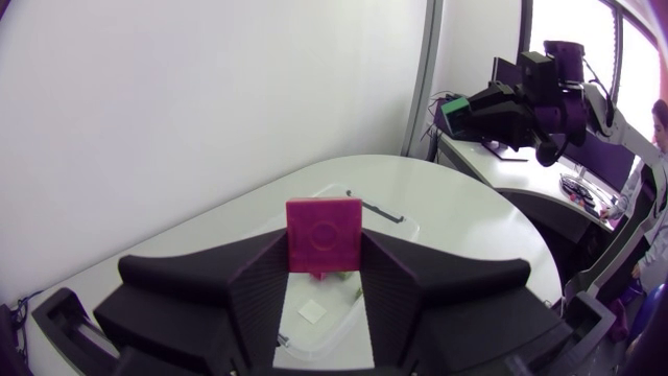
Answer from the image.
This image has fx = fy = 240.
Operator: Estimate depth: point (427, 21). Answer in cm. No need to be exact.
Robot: It's about 72 cm away.
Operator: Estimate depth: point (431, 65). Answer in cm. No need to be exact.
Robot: It's about 80 cm away.
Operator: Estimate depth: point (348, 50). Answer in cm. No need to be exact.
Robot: It's about 79 cm away.
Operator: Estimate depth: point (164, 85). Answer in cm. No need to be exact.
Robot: It's about 40 cm away.
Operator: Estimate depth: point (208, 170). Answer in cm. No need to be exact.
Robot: It's about 58 cm away.
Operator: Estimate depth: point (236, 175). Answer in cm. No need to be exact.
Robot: It's about 66 cm away.
